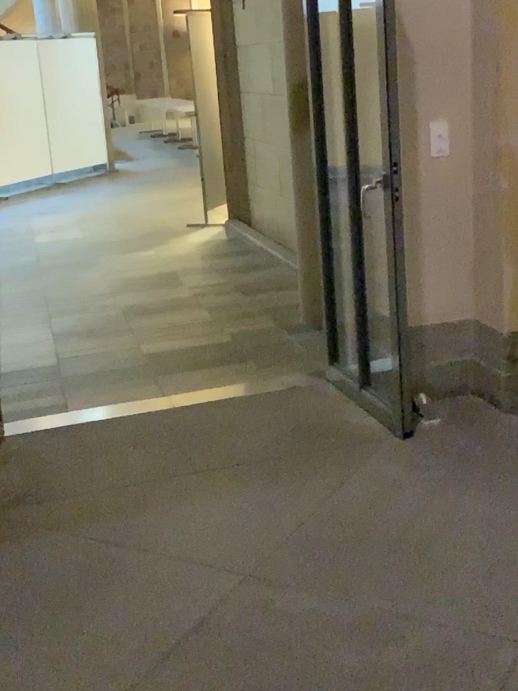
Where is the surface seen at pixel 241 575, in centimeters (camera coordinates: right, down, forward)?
(-5, 69, 303)

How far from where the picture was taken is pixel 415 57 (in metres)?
3.89

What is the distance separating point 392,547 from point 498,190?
5.43 feet

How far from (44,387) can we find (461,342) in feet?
6.46

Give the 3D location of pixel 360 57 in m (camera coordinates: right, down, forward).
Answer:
(0.43, -1.20, 3.98)

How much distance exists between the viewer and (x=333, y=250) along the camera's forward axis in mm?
4550

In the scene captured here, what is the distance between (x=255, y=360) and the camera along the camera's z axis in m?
4.92

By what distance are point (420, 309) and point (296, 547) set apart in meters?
1.57

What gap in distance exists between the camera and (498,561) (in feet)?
9.76

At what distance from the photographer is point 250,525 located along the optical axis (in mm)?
3327

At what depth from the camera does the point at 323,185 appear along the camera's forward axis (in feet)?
15.0

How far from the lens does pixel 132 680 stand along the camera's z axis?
102 inches

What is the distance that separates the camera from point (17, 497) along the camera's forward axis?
3.68 meters

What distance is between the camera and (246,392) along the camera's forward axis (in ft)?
14.8

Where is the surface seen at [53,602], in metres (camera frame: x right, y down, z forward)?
(-0.61, 0.76, 2.97)
